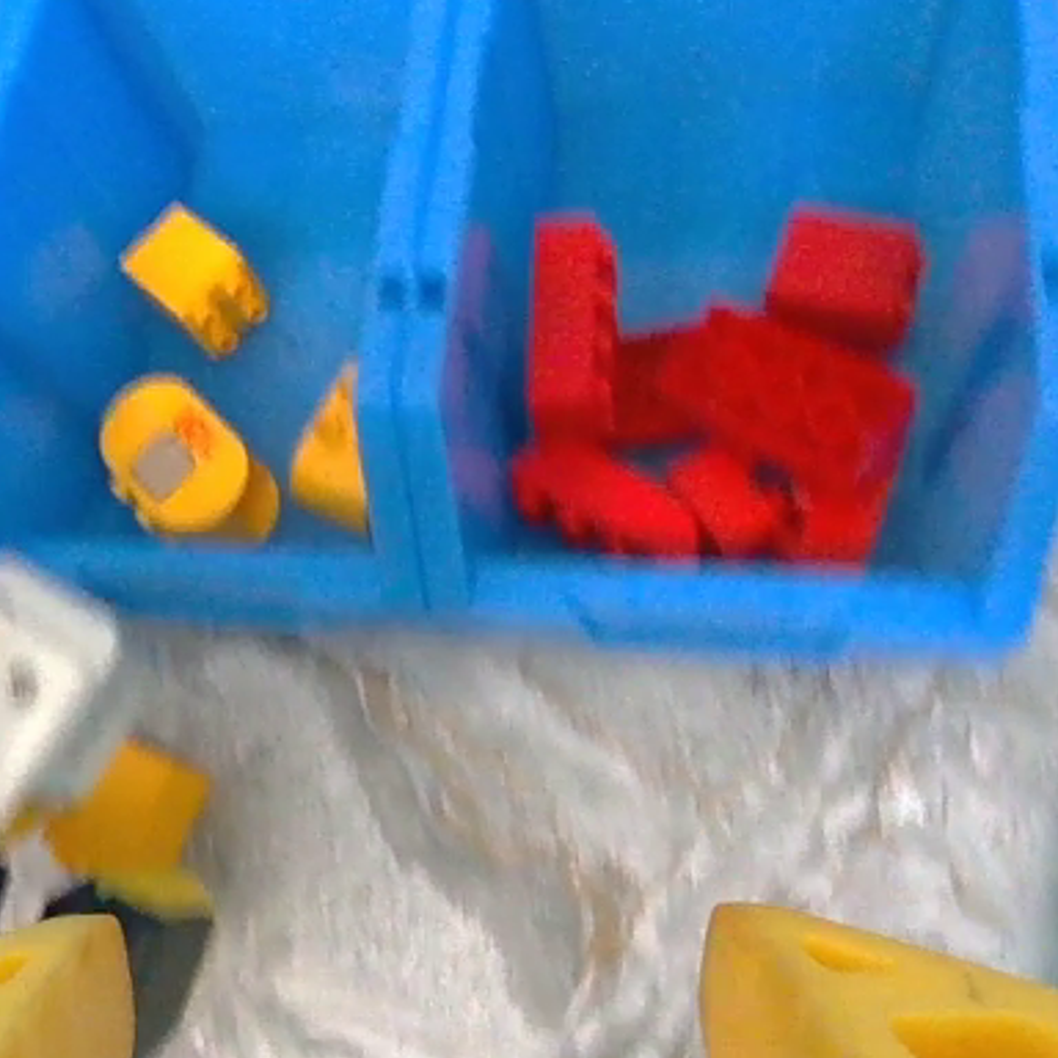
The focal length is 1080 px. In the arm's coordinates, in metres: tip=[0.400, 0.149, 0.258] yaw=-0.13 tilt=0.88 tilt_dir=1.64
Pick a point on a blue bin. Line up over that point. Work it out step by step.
Blue bin: pixel (381, 78)
Spot straight below the gripper: (618, 1003)
Gap right in the picture ≈ -0.054 m
Gap up in the picture ≈ 0.329 m
Picture right, in the arm's axes = (cos(yaw), sin(yaw)) = (cos(-0.13), sin(-0.13)) = (0.992, -0.130)
Picture up, in the arm's axes = (-sin(yaw), cos(yaw)) = (0.130, 0.992)
Move = gap right * picture right + gap up * picture up = -0.054 * (0.992, -0.130) + 0.329 * (0.130, 0.992) = (-0.011, 0.333) m
New position = tip + move = (0.400, 0.149) + (-0.011, 0.333) = (0.389, 0.482) m
Length of the move = sqrt((-0.011)^2 + 0.333^2) = 0.333 m
Lined up before the move (within 0.02 m)? 0.333 >= 0.02, so no
